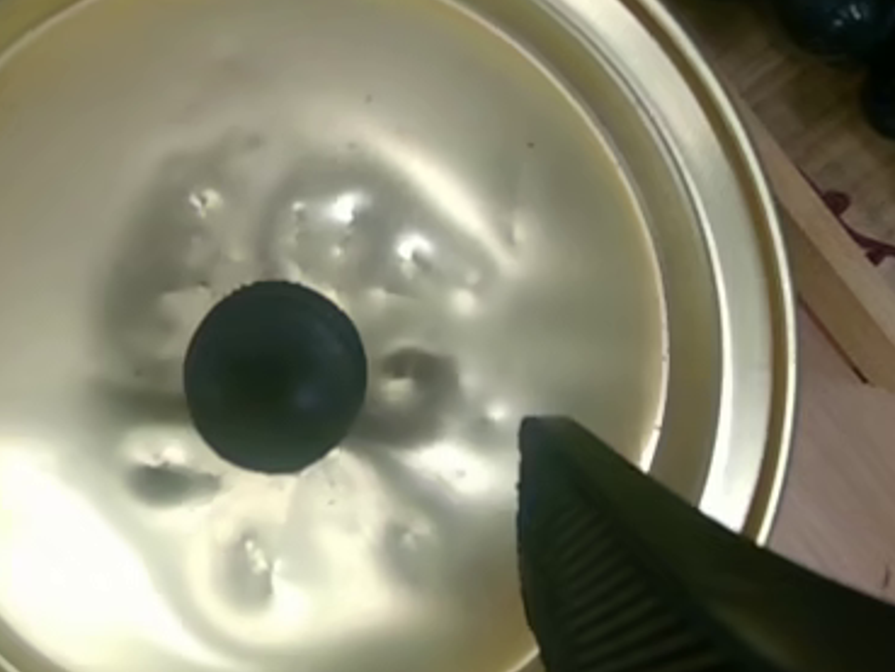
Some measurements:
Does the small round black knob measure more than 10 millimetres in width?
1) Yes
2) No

1

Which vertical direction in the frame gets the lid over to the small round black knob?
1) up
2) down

2

